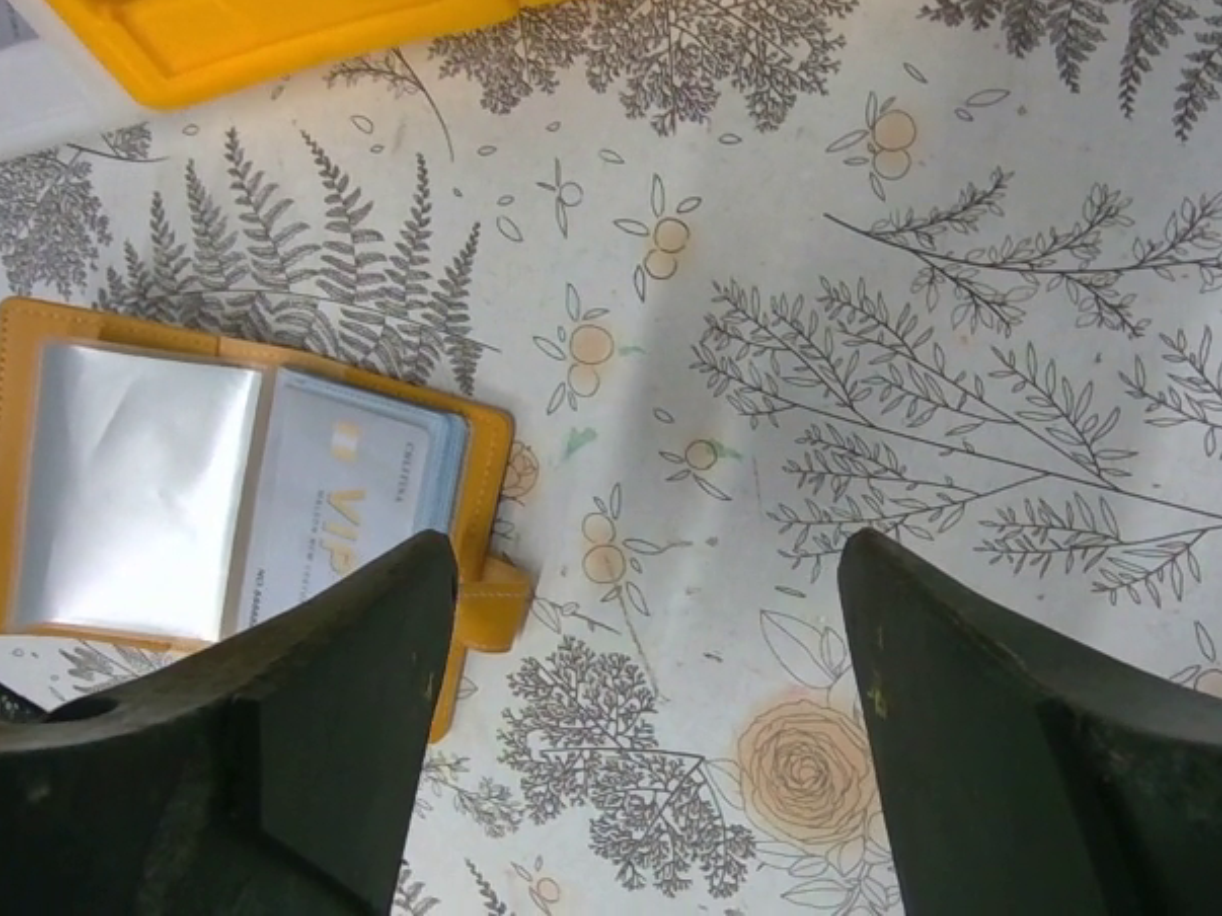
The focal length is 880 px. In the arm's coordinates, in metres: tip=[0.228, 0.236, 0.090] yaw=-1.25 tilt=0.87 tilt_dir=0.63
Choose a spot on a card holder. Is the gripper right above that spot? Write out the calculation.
Card holder: at (37, 323)
Spot straight below the gripper: (762, 491)
Offset right in the picture ≈ -0.191 m
Offset up in the picture ≈ 0.046 m
Picture right, in the arm's axes = (cos(yaw), sin(yaw)) = (cos(-1.25), sin(-1.25)) = (0.315, -0.949)
Picture up, in the arm's axes = (-sin(yaw), cos(yaw)) = (0.949, 0.315)
Move = offset right × picture right + offset up × picture up = -0.191 × (0.315, -0.949) + 0.046 × (0.949, 0.315) = (-0.017, 0.196) m
Target = tip + move = (0.228, 0.236) + (-0.017, 0.196) = (0.211, 0.432) m
Length of the move = √((-0.017)² + 0.196²) = 0.197 m
Lined up (within 0.02 m)? 0.197 ≥ 0.02, so no
